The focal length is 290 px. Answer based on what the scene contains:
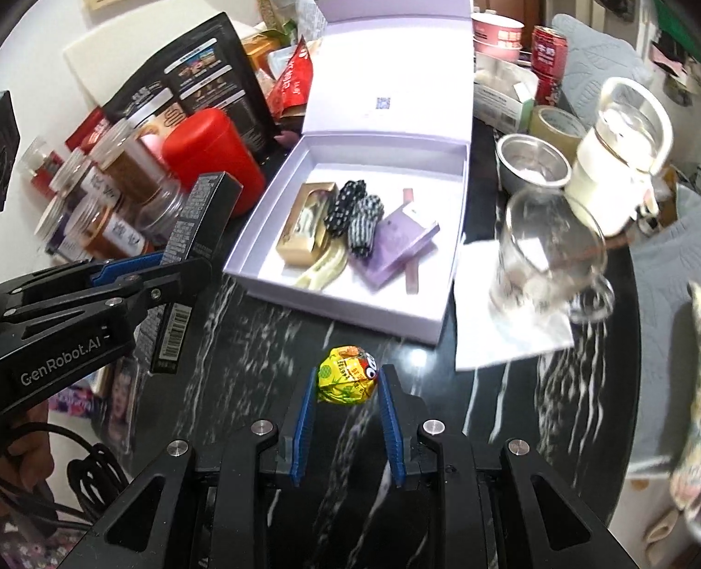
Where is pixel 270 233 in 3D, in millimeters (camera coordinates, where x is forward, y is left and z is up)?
(337, 97, 63)

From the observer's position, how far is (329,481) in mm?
216

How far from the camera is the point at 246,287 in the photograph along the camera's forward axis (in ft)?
0.981

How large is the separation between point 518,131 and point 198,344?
0.542m

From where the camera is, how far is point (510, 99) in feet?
0.980

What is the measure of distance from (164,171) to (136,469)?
1.324ft

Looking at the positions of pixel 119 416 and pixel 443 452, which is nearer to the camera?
pixel 443 452

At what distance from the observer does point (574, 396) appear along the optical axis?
0.195 m

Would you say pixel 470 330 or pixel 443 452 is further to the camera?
pixel 470 330

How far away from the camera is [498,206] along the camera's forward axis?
0.303 metres

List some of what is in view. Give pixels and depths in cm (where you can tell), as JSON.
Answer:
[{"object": "white-lidded jar", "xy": [617, 167]}, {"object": "glass mug", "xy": [548, 255]}, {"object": "yellow wrapped candy", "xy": [348, 380], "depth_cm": 10.8}, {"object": "lilac box", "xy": [343, 308], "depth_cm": 25.0}, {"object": "gold box", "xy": [303, 232], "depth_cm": 29.3}, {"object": "steel bowl", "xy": [532, 167], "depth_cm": 30.0}]

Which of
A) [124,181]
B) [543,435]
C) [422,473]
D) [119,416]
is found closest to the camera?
[422,473]

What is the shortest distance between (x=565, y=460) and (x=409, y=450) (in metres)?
0.242

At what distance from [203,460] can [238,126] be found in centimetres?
44.1

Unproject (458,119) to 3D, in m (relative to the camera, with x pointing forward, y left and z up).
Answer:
(0.278, -0.126, 0.196)

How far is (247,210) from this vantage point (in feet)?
1.266

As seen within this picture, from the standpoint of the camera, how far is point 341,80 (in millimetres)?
318

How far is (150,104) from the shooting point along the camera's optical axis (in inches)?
11.08
